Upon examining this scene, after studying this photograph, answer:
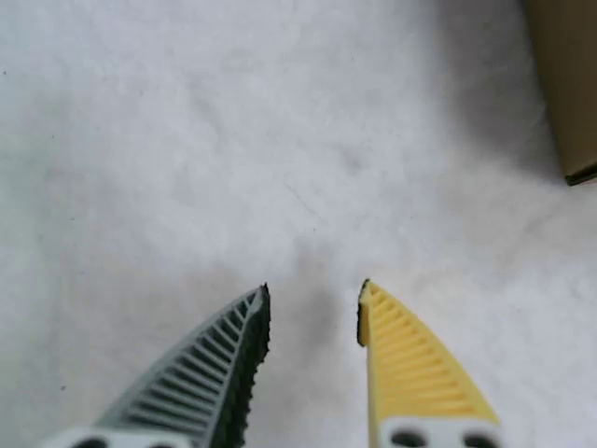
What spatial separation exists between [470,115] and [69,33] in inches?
7.69

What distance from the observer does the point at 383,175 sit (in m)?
0.18

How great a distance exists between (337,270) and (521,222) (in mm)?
79

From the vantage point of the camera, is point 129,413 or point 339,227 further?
point 339,227

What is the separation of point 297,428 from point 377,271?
0.233 feet

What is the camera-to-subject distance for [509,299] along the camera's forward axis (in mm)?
171

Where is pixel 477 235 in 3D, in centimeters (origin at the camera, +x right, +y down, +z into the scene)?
(7.5, 0.4, 17.7)

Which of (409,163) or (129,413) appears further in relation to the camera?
(409,163)

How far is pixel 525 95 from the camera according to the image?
18.6cm

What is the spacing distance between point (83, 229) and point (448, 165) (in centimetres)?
16.6

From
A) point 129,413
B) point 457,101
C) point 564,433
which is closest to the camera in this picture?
point 129,413

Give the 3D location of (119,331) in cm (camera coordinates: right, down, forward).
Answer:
(-7.7, 4.6, 18.3)

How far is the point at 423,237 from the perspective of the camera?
0.18 metres

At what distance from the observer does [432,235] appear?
0.18 m

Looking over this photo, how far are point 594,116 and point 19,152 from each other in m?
0.24

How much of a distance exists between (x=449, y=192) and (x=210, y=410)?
0.14m

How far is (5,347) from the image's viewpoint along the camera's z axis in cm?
18.4

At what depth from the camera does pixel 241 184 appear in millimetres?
190

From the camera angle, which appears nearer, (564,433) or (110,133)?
(564,433)

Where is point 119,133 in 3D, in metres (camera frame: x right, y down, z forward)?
(-0.084, -0.043, 0.200)

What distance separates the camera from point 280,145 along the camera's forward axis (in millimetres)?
192

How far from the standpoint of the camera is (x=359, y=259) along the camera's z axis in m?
0.18

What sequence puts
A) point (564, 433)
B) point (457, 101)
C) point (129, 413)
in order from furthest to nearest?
point (457, 101) > point (564, 433) > point (129, 413)
